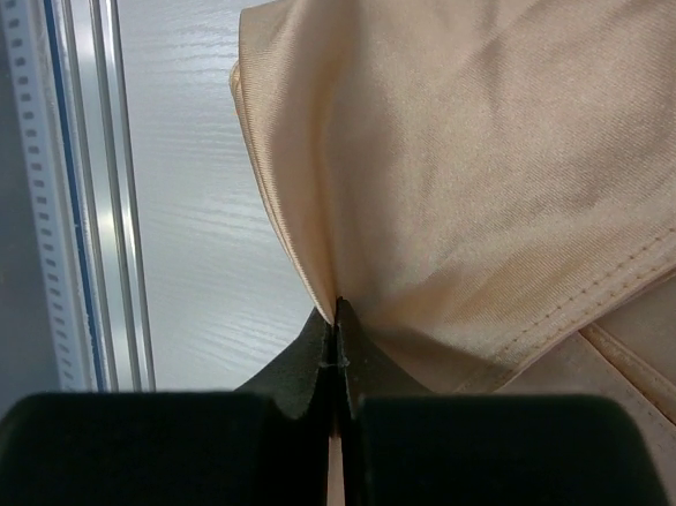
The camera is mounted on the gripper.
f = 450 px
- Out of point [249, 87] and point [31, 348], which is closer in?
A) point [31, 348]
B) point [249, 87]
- B)
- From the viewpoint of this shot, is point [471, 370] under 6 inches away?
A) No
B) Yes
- B)
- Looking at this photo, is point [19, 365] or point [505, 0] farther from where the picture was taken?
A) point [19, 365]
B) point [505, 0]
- A)
